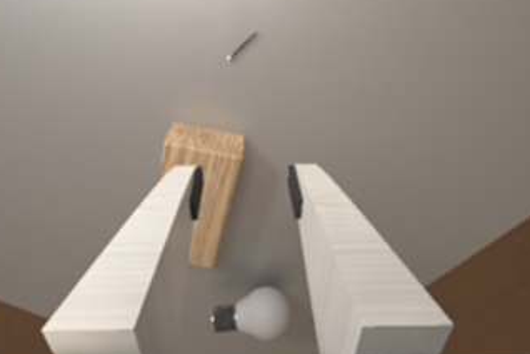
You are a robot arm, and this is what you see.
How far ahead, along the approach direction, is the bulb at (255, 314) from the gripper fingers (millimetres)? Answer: Around 101 millimetres forward.
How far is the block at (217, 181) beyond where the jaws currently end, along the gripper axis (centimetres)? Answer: Approx. 10.6 centimetres.
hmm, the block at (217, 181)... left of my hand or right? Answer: From what I can see, left.
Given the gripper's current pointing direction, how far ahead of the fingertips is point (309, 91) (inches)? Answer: Around 5.4 inches to go.
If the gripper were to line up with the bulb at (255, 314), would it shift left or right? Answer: Confirmed: right.
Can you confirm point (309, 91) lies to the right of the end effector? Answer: yes
